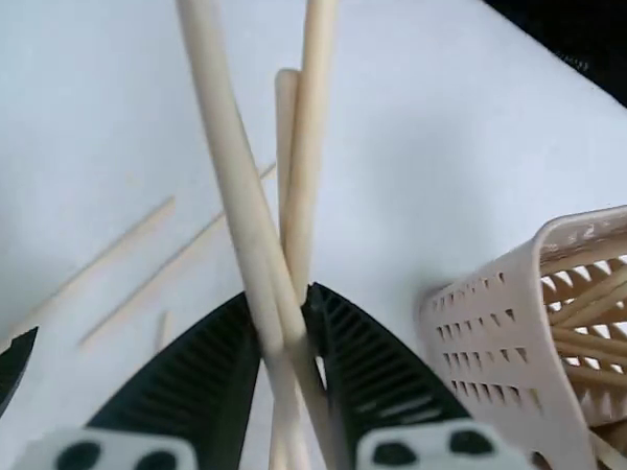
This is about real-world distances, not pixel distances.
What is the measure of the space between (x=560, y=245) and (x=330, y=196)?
0.173 m

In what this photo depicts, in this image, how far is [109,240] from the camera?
1.064 ft

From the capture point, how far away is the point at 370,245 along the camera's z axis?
331mm

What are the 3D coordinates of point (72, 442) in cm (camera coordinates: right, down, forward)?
(-3.8, 3.3, 7.6)

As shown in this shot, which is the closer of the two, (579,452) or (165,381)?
(165,381)

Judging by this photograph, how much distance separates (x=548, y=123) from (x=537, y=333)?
0.837 ft

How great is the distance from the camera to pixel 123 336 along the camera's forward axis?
0.307 meters

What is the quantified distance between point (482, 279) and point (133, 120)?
27.1cm

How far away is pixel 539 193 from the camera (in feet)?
1.138

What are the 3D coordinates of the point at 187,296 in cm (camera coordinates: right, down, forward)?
(-8.4, 4.1, 31.6)

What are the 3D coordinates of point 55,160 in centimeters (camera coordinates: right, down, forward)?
(-18.3, -5.3, 33.9)

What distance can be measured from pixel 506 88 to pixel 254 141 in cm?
20.1

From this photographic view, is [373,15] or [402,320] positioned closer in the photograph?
[402,320]

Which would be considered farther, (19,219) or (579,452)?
(19,219)

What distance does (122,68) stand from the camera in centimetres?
36.2

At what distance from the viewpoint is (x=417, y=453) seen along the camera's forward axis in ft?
0.247

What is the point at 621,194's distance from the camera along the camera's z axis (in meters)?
0.349

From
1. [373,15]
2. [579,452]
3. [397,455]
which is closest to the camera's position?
[397,455]

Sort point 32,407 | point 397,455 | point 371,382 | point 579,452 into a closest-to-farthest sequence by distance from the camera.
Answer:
point 397,455
point 371,382
point 579,452
point 32,407

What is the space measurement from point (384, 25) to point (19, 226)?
30.9 centimetres

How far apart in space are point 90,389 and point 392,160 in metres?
0.255

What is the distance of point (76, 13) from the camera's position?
37.3cm

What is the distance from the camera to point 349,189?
0.342 metres
